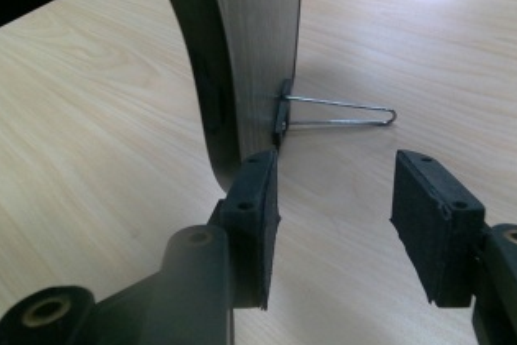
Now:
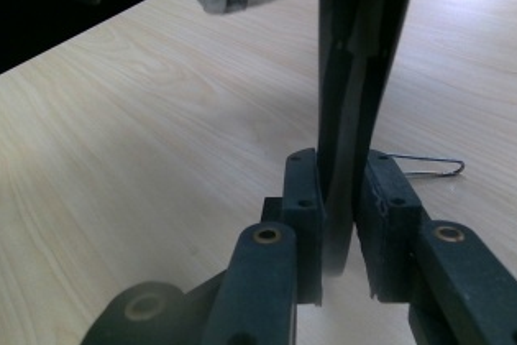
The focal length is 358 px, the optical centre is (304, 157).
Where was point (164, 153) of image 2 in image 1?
[105, 138]
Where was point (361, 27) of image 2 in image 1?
moved
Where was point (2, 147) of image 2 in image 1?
out of view
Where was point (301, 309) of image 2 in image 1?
hidden
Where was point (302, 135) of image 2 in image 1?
hidden
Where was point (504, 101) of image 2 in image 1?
[446, 69]
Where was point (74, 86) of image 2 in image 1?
[7, 74]
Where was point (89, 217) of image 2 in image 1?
[22, 208]
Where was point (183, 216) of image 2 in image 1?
[123, 199]
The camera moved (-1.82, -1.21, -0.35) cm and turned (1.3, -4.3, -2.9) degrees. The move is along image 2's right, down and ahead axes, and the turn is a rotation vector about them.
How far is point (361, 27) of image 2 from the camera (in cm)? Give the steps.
Match in image 1: it moved, so can't triangulate
Depth: about 6.2 cm
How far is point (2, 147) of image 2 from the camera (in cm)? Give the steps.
Match in image 1: out of view, so can't triangulate
Depth: about 32.9 cm
